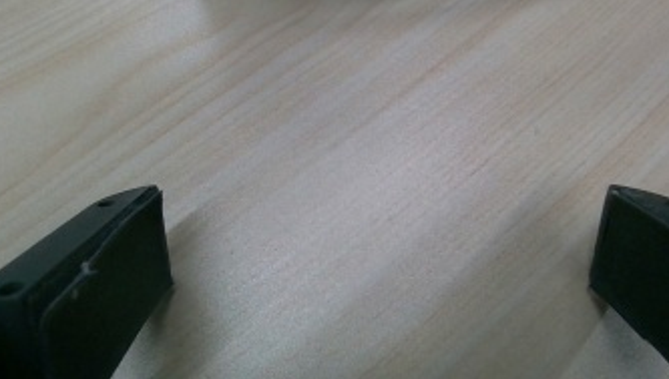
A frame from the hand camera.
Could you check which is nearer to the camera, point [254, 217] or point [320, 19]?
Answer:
Comparing how far point [254, 217] and point [320, 19] are from the camera, the nearer is point [254, 217].
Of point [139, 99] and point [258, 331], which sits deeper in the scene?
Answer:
In terms of distance to the camera, between point [139, 99] and point [258, 331] the larger belongs to point [139, 99].
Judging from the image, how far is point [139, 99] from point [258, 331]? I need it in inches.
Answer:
Point [139, 99] and point [258, 331] sit about 2.7 inches from each other.
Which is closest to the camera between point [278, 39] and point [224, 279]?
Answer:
From the camera's viewpoint, the closer of point [278, 39] and point [224, 279] is point [224, 279].
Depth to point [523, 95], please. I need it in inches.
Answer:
The camera's distance to point [523, 95] comes out to 4.5 inches.
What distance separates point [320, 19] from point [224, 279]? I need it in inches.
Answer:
Measured in 3D, the distance from point [320, 19] to point [224, 279] is 3.1 inches.
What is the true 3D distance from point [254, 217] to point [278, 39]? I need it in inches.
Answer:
The actual distance between point [254, 217] and point [278, 39] is close to 2.1 inches.
